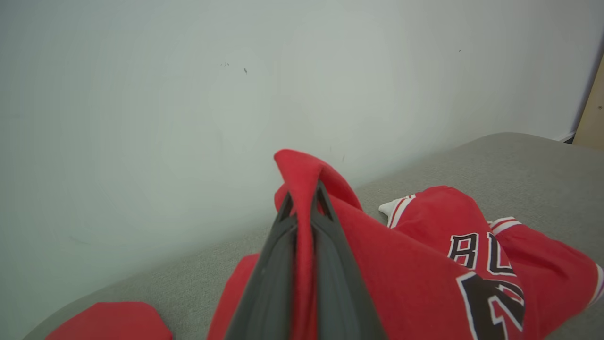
What is the distance between the camera and the surface at (243, 41)? (in cm) -> 40.5 cm.
What's the distance from my viewpoint to the surface at (232, 168)? (in cm) -> Maybe 46.0 cm.
Camera distance of the surface at (463, 247)? (in cm) -> 23.3 cm.
distance from camera to the surface at (239, 93)? (in cm) -> Around 42.6 cm.
Work out how far the surface at (167, 220) is from the camera's viewpoint. (in cm) -> 44.4 cm, roughly.
